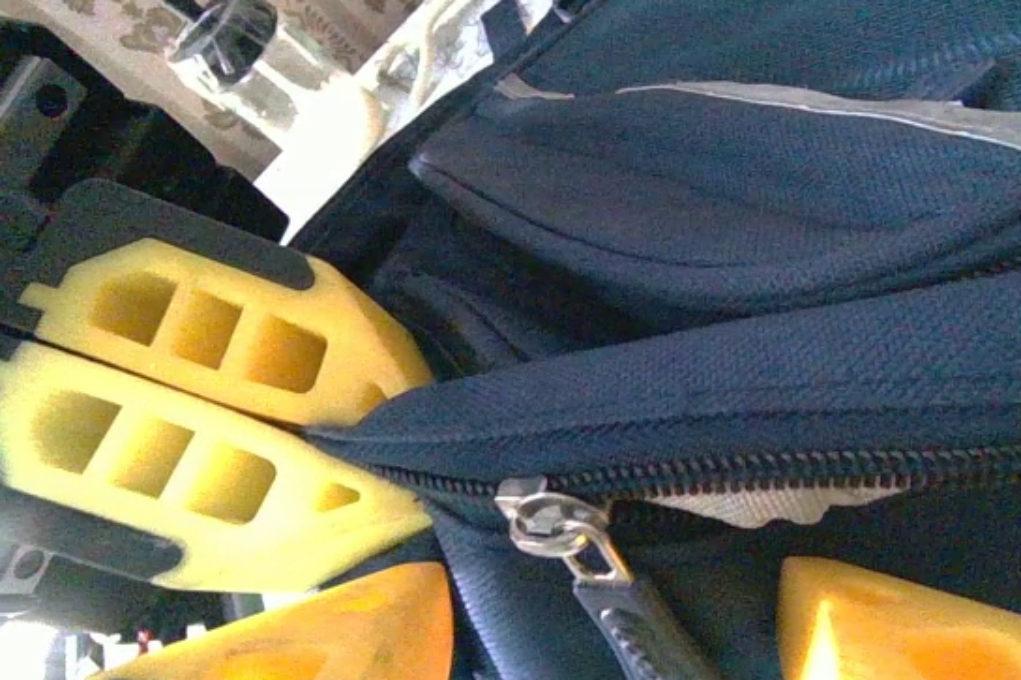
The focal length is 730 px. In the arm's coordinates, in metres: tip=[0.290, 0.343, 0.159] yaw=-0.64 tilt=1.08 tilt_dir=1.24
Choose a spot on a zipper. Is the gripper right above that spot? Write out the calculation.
Zipper: at (843, 463)
Spot straight below the gripper: (614, 596)
Offset right in the picture ~ 0.034 m
Offset up in the picture ~ 0.008 m
Picture right, in the arm's axes = (cos(yaw), sin(yaw)) = (cos(-0.64), sin(-0.64)) = (0.802, -0.597)
Picture up, in the arm's axes = (-sin(yaw), cos(yaw)) = (0.597, 0.802)
Move = offset right * picture right + offset up * picture up = 0.034 * (0.802, -0.597) + 0.008 * (0.597, 0.802) = (0.032, -0.014) m
Target = tip + move = (0.290, 0.343) + (0.032, -0.014) = (0.322, 0.329) m
Distance to move = sqrt(0.032**2 + (-0.014)**2) = 0.035 m
Lined up (within 0.02 m)? 0.035 >= 0.02, so no
